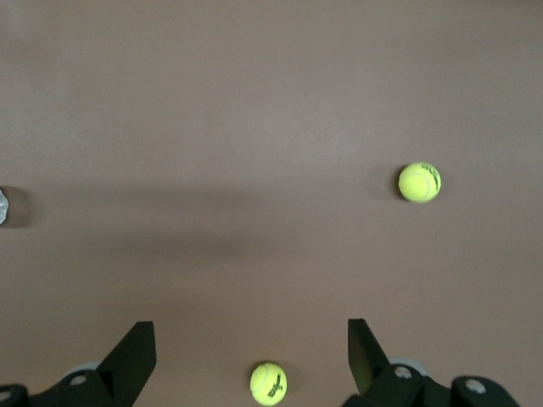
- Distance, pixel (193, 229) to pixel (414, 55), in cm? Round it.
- I'd say 50 cm.
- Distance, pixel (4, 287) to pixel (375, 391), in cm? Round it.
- I'd say 74 cm.
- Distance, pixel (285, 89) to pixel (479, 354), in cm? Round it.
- I'd say 64 cm.
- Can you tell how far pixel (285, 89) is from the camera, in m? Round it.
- I'd estimate 0.57 m.
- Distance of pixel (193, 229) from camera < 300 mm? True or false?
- false
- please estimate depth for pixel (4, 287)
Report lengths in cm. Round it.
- Depth: 61 cm.
